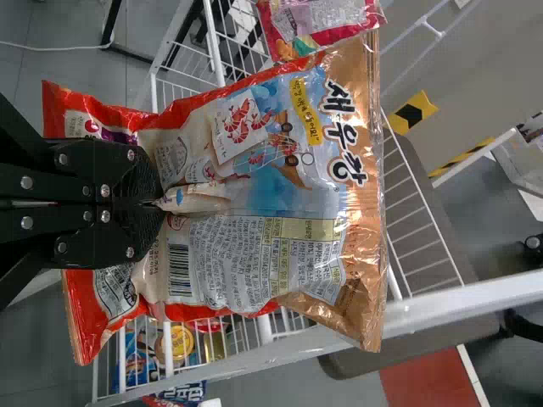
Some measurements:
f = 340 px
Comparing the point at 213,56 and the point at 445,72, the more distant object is the point at 445,72.
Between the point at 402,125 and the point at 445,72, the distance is 0.31 metres.
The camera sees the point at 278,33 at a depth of 0.63 metres.
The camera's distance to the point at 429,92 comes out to 1.63 metres.
